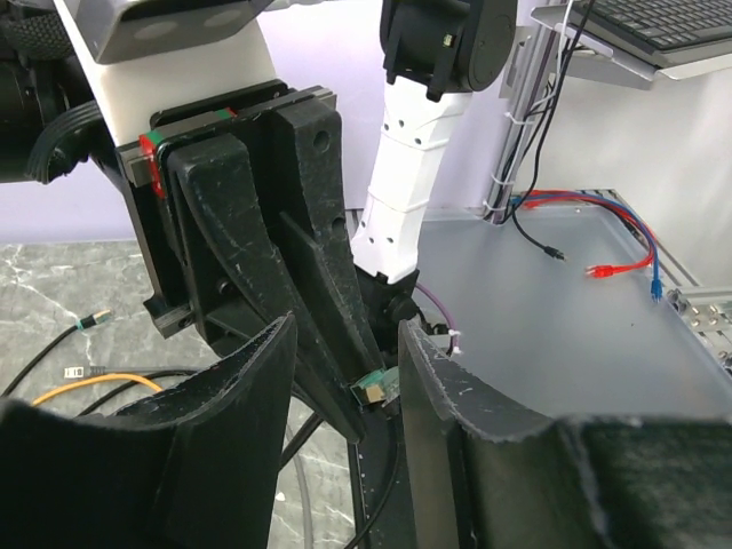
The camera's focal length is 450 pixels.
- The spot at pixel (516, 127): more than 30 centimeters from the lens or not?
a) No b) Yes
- b
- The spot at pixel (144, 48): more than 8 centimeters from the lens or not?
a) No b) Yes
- b
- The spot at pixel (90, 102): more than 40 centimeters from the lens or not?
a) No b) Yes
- a
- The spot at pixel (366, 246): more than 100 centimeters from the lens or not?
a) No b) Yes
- a
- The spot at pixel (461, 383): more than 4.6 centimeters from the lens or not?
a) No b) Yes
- b
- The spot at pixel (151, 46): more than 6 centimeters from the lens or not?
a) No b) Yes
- b
